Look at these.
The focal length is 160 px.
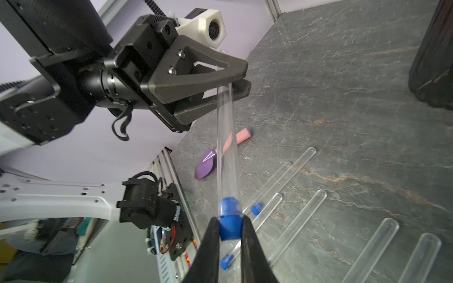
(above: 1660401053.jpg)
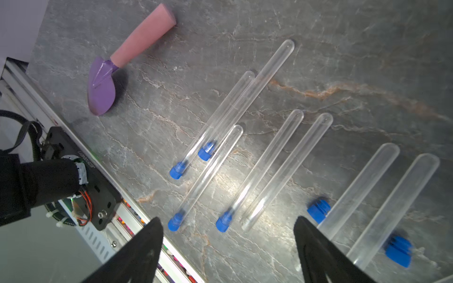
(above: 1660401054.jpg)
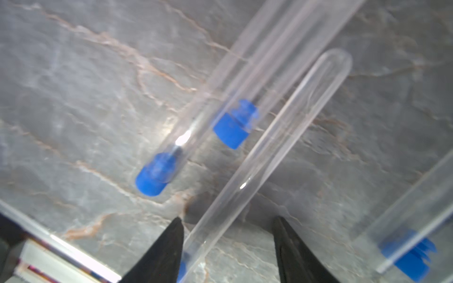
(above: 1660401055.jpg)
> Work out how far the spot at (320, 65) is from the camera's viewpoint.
7.6 centimetres.
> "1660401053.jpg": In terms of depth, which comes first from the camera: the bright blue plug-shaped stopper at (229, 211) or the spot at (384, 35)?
The bright blue plug-shaped stopper at (229, 211).
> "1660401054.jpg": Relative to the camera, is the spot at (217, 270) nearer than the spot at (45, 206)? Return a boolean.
True
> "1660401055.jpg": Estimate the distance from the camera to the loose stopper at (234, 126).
7.9 centimetres.
